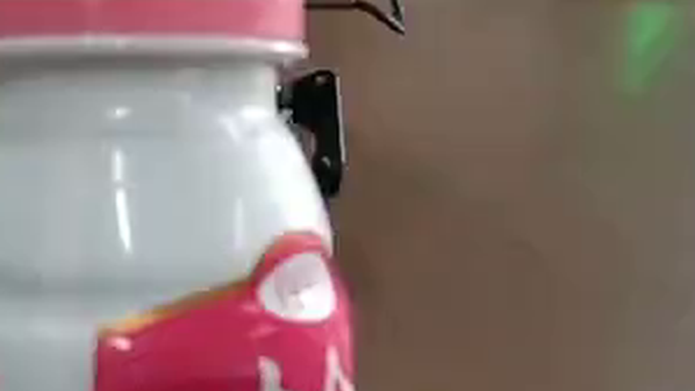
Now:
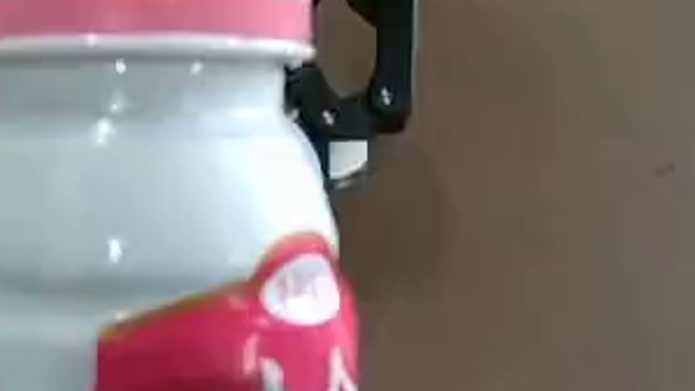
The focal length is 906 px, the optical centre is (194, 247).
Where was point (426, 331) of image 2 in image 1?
[363, 331]
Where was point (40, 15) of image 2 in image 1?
moved
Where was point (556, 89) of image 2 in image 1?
[439, 200]
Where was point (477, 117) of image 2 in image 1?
[386, 215]
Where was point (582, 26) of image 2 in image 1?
[453, 166]
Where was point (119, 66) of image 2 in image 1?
moved
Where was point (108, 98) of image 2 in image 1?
moved
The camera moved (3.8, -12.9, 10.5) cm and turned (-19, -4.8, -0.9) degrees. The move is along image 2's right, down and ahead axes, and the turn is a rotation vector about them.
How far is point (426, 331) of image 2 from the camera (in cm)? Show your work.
Match in image 1: (363, 331)
Lens distortion: small
Corrected for the turn = (363, 331) rotated by (19, 4.8, 0.9) degrees = (450, 28)
Shift in y = 28 - 331 = -303 px
Pixels from centre = 28 - 247 = -219 px
Depth = (focal length · move down - pixels from centre · move ahead) / shift = (906 · (-12.9) - (-219) · 10.5) / (-303) = (-11687.4 - (-2299.5)) / (-303) = -9387.9 / (-303) = 31.0 cm
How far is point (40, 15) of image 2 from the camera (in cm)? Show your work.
Match in image 1: it moved, so can't triangulate
Depth ≈ 8.7 cm
